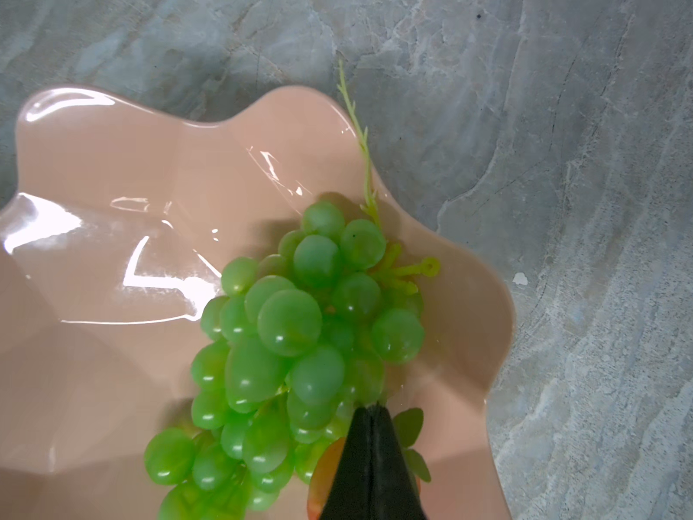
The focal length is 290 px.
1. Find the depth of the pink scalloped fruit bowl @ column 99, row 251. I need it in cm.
13.9 cm.
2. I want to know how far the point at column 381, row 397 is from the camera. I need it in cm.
10.3 cm.
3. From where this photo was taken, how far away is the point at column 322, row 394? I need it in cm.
9.0 cm.
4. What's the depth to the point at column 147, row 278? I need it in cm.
15.1 cm.
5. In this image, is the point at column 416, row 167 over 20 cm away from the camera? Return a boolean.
False
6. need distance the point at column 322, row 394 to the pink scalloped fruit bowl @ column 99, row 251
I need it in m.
0.120 m.
